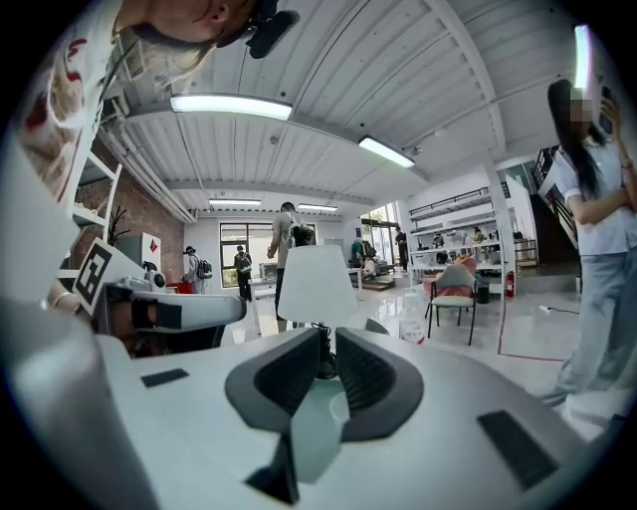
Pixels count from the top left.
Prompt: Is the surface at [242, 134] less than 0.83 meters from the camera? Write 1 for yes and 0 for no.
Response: 0

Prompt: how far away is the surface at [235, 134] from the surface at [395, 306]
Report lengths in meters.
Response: 4.04 meters

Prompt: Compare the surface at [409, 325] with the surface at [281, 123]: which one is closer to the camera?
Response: the surface at [409, 325]

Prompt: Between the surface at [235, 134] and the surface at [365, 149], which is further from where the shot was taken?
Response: the surface at [365, 149]

